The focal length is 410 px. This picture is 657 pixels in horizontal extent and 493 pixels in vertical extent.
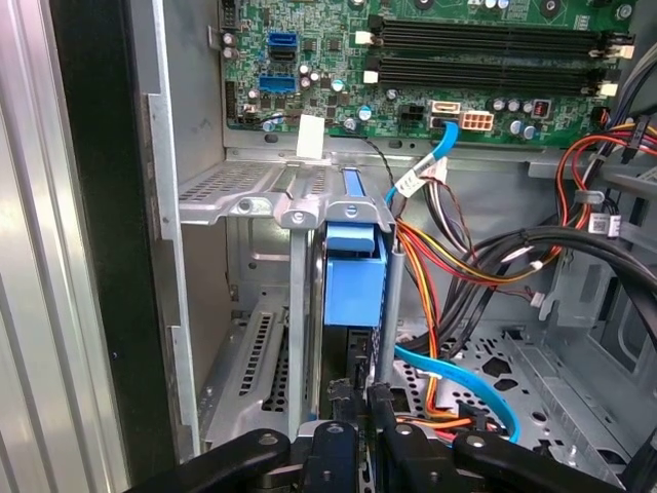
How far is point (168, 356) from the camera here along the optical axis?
14.6 cm

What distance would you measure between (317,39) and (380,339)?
7.45 inches

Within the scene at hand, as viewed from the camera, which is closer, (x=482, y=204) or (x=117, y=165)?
(x=117, y=165)

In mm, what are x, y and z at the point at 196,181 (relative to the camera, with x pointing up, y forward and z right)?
(35, 203, -66)

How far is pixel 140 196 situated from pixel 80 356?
0.196 feet

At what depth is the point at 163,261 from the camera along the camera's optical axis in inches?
5.32

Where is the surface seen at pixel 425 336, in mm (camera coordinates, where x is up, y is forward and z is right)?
(-54, 261, 62)

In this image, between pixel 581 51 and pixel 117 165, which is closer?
pixel 117 165

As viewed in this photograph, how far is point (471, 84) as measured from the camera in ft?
0.84

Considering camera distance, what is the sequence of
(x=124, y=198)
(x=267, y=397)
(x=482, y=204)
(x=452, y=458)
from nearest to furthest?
(x=452, y=458)
(x=124, y=198)
(x=267, y=397)
(x=482, y=204)

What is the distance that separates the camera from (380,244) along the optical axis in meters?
0.15

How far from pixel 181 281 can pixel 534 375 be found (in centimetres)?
25.0

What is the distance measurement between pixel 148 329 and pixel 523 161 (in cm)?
26.4

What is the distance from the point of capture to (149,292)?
13.4 cm

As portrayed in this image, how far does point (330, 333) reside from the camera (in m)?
0.16

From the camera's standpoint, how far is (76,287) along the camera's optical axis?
0.13m

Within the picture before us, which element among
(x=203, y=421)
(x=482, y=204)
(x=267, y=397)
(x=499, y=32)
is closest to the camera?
(x=203, y=421)

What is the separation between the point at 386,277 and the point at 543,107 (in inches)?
7.17

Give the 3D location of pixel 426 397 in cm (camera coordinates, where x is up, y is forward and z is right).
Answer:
(-8.6, 23.7, 5.7)

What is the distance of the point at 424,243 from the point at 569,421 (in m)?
0.13

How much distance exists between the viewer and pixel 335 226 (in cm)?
14.4

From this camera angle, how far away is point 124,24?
0.351 feet

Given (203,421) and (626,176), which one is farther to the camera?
(626,176)
